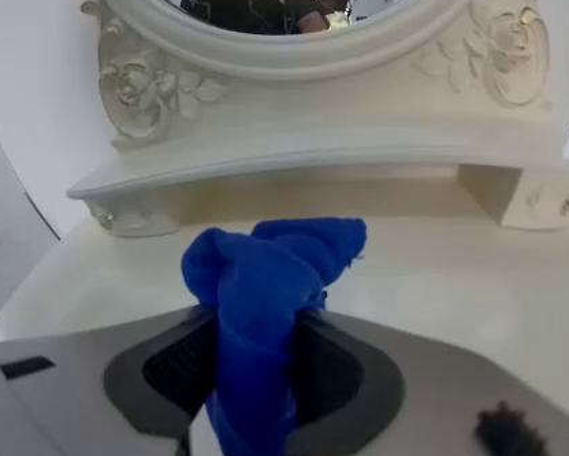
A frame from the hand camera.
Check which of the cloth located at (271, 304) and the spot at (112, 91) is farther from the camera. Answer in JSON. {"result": "spot at (112, 91)"}
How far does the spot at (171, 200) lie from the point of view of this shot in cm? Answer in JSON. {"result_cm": 22.9}
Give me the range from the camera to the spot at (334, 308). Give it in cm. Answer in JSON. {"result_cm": 15.4}
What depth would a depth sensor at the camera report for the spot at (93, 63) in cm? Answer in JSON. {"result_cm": 20.5}
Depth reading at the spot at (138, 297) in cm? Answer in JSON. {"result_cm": 17.6}
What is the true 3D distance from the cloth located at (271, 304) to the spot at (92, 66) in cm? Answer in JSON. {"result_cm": 47.9}
